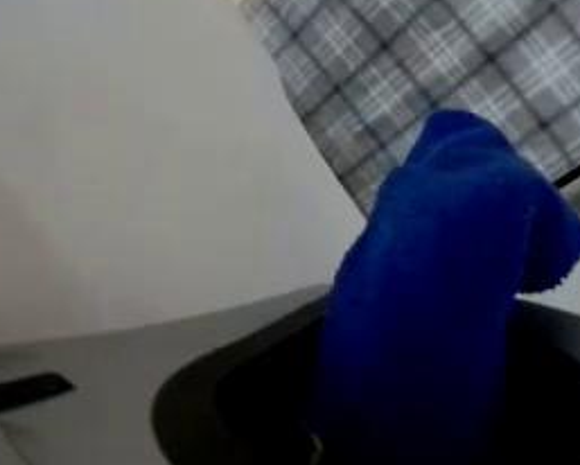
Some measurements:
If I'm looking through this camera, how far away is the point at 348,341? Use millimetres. Roughly 77 millimetres.
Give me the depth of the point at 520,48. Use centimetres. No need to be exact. Roughly 21 centimetres.
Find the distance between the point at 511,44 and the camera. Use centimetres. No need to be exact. Roughly 21 centimetres.
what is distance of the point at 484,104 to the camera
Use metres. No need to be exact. Roughly 0.26 metres.
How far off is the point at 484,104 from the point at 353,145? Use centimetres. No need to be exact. Roughly 15 centimetres.
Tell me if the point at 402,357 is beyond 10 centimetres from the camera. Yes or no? No.
